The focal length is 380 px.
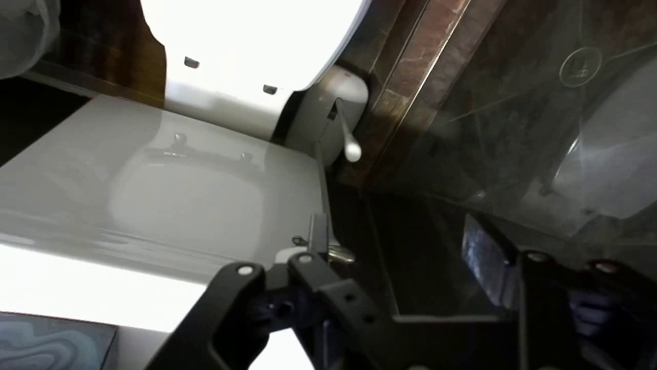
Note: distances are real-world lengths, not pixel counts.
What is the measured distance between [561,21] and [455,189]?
0.498 m

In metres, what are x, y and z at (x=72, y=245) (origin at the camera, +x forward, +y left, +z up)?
(0.357, 0.245, -0.055)

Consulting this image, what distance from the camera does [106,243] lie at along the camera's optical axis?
1.247 feet

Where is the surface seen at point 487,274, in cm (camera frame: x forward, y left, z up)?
(14.2, -5.9, -3.3)

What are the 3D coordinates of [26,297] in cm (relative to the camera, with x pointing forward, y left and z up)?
(36.1, 29.1, -10.6)

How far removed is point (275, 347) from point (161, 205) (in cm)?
22.2

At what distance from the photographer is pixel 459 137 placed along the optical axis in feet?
3.399

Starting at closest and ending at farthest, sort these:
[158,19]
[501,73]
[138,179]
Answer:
[138,179] → [158,19] → [501,73]

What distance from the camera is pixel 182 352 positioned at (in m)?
0.082

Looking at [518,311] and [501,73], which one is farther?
[501,73]

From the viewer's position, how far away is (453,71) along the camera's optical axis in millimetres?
877

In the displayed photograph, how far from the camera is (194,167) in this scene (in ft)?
1.847

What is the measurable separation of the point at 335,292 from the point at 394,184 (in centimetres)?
97.2

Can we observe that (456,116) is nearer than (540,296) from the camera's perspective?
No

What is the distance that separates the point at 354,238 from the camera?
2.840ft

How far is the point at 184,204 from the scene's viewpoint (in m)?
0.487

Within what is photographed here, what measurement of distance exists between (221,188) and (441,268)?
574 mm

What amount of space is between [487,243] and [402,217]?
34.76 inches

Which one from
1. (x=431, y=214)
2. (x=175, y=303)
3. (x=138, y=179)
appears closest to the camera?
(x=175, y=303)

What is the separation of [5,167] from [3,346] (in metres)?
0.196

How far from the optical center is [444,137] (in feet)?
3.369

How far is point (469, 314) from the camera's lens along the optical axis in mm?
792
